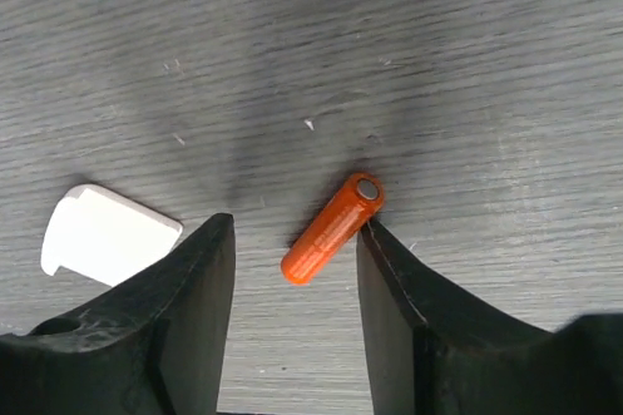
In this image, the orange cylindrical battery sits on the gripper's right.
